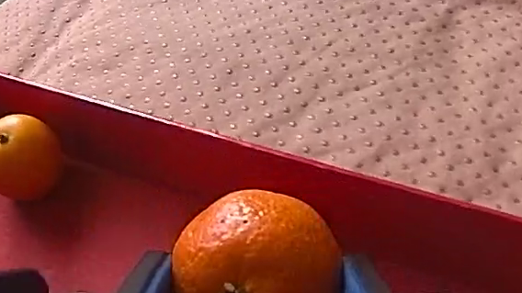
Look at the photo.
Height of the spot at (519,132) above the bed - 0.0 cm.
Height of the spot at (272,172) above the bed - 2.9 cm.
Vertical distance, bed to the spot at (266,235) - 8.0 cm.
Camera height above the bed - 19.1 cm.
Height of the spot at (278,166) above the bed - 3.2 cm.
